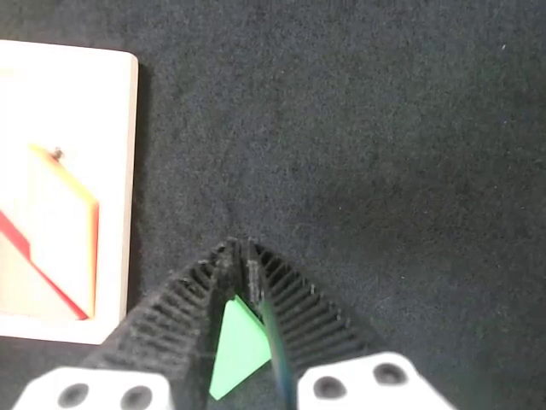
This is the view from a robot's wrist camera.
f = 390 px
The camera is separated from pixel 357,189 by 0.167 m.
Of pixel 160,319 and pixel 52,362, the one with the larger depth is pixel 52,362.
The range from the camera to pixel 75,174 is 0.163 m.
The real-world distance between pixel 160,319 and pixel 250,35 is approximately 0.119 m.
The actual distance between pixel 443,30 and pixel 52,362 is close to 0.220 m.
